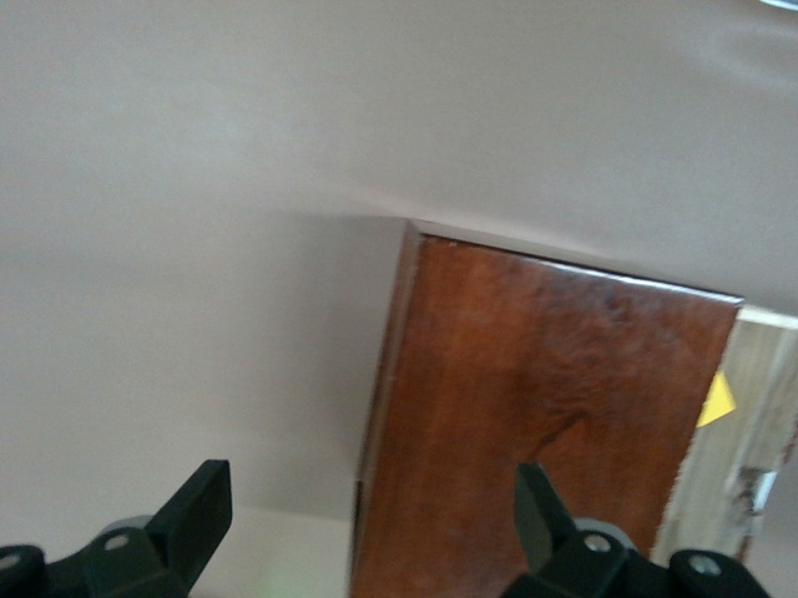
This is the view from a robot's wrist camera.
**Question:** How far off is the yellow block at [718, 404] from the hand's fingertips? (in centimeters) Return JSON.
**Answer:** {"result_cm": 40.2}

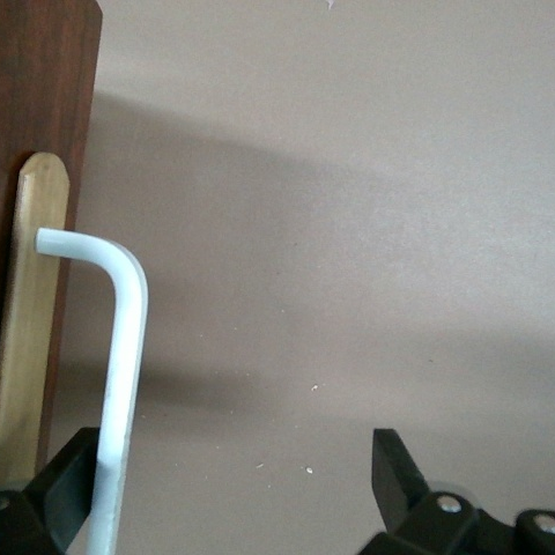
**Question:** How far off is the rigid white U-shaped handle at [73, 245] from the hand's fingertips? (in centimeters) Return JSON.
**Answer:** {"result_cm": 9.4}

